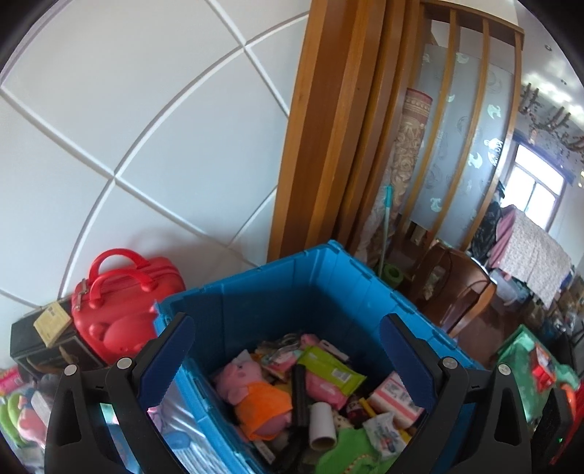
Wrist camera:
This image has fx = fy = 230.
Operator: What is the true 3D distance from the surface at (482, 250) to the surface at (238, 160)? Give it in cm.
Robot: 359.6 cm
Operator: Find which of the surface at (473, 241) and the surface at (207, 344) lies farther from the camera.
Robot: The surface at (473, 241)
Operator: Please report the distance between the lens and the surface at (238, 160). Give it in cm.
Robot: 56.7 cm
